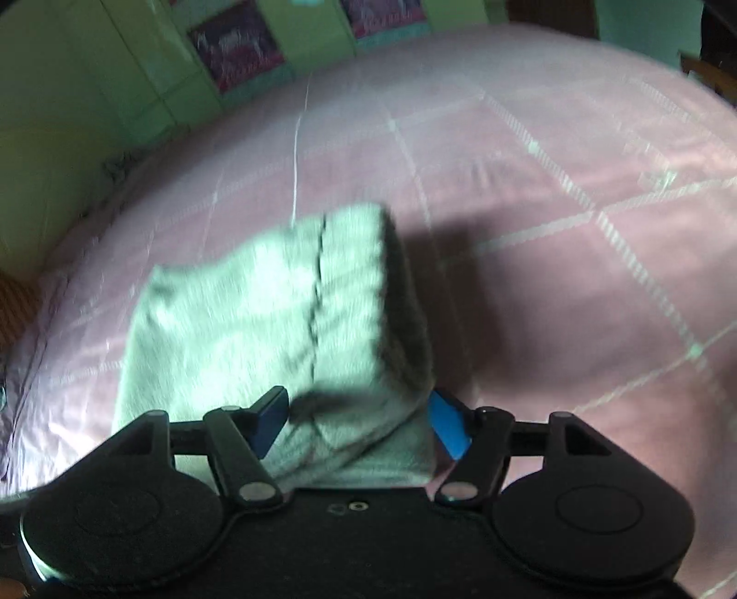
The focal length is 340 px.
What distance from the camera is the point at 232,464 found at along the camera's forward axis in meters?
0.066

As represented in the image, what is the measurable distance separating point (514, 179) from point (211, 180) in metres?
0.547

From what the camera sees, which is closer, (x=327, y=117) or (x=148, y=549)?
(x=148, y=549)

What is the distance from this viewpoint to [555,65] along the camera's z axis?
431 millimetres

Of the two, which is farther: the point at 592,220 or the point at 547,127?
the point at 547,127

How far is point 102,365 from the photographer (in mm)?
376

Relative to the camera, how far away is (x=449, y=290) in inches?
9.65

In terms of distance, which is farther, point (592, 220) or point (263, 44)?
point (263, 44)

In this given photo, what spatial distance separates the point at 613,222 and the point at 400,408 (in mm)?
233

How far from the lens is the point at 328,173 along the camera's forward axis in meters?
0.422

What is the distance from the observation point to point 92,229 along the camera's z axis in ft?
2.644

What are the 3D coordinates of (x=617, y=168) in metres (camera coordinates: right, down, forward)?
(0.255, -0.150, 0.247)

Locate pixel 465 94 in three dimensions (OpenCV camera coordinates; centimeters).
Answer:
(16.6, -36.3, 44.9)

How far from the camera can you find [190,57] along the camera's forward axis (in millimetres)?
1111

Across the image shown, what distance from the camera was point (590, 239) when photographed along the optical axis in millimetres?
218

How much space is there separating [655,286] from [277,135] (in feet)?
2.184

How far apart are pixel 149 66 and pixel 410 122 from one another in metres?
1.581

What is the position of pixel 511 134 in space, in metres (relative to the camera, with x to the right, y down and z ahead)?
(0.177, -0.220, 0.339)

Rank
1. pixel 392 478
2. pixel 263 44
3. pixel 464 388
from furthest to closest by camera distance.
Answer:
1. pixel 263 44
2. pixel 464 388
3. pixel 392 478

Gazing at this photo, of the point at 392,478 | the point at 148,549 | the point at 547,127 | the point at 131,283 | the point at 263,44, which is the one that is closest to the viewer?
the point at 148,549

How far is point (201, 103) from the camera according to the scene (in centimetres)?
132.7

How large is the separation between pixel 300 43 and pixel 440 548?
5.871 ft

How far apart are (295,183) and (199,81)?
144.4 cm
